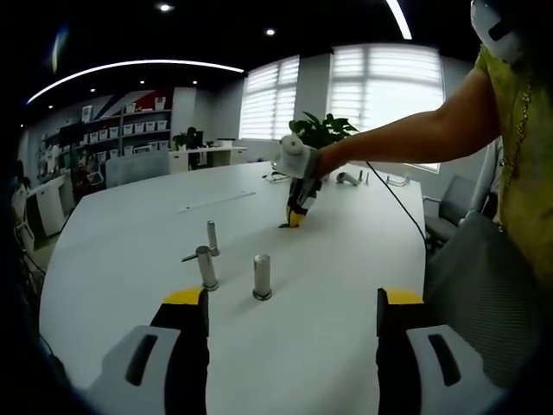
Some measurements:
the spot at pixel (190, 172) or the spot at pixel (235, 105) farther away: The spot at pixel (235, 105)
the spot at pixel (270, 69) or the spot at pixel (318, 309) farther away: The spot at pixel (270, 69)
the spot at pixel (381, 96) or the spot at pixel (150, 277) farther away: The spot at pixel (381, 96)
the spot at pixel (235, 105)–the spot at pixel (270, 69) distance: 138.3 centimeters
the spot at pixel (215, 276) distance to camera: 23.1 centimeters
